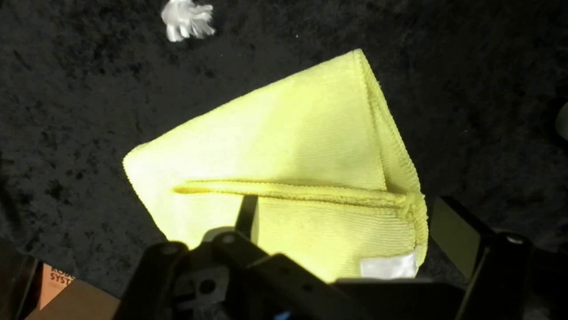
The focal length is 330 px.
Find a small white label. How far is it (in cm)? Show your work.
Location: (388, 266)
Edges: (360, 271), (415, 264)
Span in pixels = √((415 - 360)² + (271 - 264)²) = 55 px
Actual span ≈ 3.5 cm
Depth = focal length · actual span / span in pixels = 330 · 3.5 / 55 = 21.0 cm
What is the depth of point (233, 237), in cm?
11.7
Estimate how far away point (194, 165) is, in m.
0.211
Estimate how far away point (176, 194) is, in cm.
21.0
